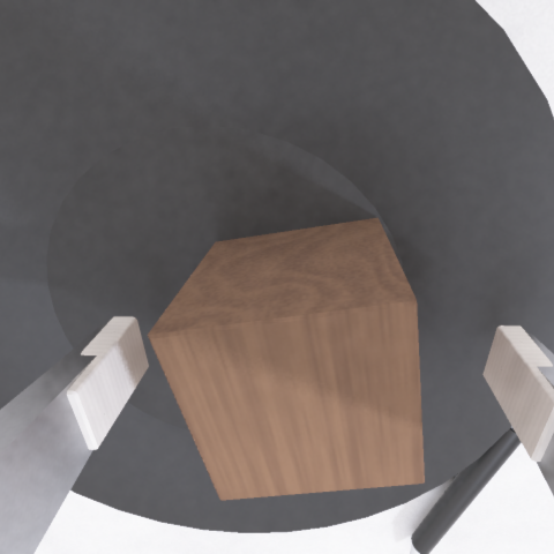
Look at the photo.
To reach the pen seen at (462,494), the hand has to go right.
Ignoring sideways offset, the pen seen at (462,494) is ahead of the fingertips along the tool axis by 13 mm.
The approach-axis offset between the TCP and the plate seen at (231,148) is 20 mm.
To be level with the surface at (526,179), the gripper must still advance 10 mm.
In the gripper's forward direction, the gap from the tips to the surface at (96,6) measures 13 mm.
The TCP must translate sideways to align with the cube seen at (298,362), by 3 mm left.
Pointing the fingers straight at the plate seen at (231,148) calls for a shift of 22 mm left and 48 mm up.
